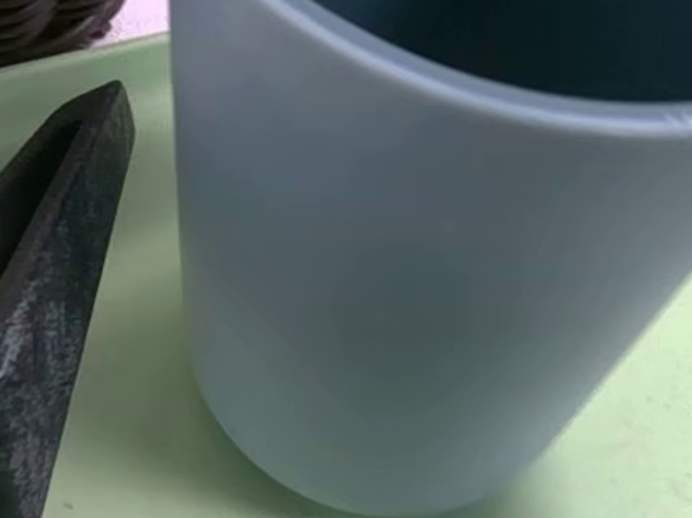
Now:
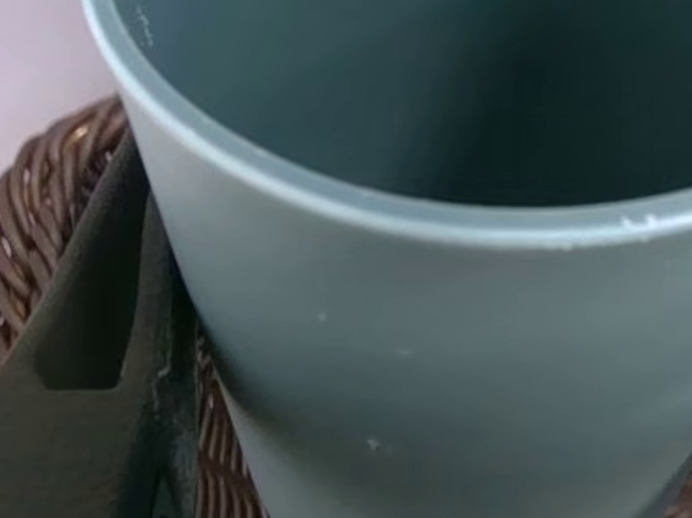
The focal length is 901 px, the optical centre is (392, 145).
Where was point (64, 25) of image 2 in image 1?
out of view
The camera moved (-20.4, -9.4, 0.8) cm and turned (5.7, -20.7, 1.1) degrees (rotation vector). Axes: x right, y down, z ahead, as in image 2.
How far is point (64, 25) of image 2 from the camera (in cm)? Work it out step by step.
Match in image 1: out of view, so can't triangulate
Depth by eye ≈ 20.1 cm
